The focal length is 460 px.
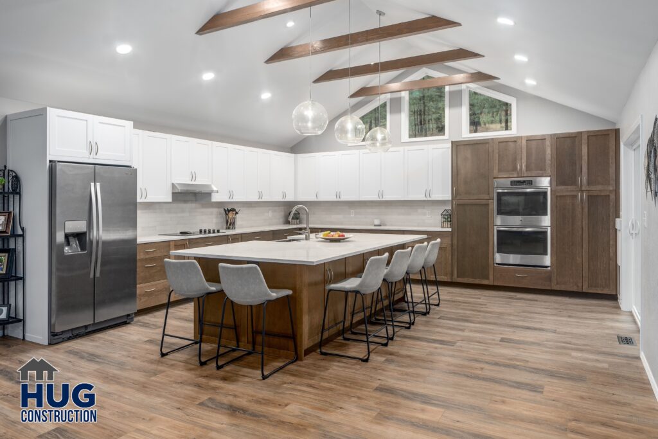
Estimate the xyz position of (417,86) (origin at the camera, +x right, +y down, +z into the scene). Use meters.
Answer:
(1.40, -2.09, 7.29)

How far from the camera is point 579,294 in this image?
254 inches

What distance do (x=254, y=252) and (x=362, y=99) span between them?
527 centimetres

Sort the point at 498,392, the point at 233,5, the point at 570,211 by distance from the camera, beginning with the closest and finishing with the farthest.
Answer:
1. the point at 498,392
2. the point at 233,5
3. the point at 570,211

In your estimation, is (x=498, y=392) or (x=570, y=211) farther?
(x=570, y=211)

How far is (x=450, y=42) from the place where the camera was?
564 cm

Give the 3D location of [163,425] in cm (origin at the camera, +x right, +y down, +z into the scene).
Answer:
(-95, 118, 266)

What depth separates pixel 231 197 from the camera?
7242 mm

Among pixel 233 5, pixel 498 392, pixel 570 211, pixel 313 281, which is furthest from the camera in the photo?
pixel 570 211

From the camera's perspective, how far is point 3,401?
300 centimetres

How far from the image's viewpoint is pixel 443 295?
6.51 m

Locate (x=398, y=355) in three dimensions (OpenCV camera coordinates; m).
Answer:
(0.59, 1.15, 3.90)

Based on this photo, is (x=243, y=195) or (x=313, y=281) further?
(x=243, y=195)

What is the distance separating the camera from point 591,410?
285cm

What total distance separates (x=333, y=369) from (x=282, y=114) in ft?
16.8

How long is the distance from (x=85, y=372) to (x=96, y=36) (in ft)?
9.81

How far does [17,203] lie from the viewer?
450cm

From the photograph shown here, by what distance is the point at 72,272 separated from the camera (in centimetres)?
437

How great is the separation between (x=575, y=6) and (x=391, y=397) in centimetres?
280

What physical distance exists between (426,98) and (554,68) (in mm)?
3247

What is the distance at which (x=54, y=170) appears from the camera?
13.8 feet

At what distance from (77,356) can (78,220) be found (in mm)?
1276

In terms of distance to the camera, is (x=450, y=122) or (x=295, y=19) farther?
(x=450, y=122)
